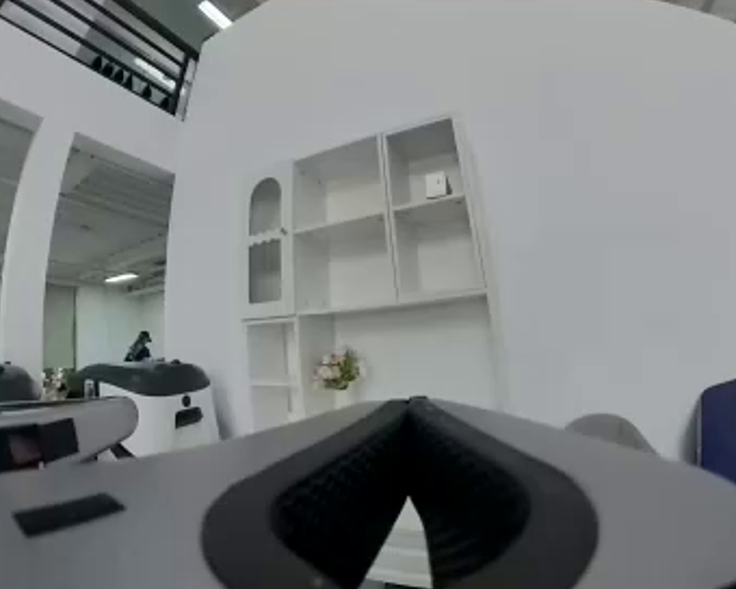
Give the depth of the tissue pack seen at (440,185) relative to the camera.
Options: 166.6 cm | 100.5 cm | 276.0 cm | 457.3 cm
100.5 cm
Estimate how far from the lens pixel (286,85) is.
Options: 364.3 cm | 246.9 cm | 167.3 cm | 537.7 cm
167.3 cm
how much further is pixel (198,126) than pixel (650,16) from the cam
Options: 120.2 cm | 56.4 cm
120.2 cm
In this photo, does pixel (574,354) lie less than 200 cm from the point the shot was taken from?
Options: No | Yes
Yes
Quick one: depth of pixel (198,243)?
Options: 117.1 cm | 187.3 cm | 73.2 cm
187.3 cm
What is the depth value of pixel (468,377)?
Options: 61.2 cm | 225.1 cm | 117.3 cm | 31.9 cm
117.3 cm
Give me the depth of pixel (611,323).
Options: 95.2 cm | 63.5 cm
95.2 cm
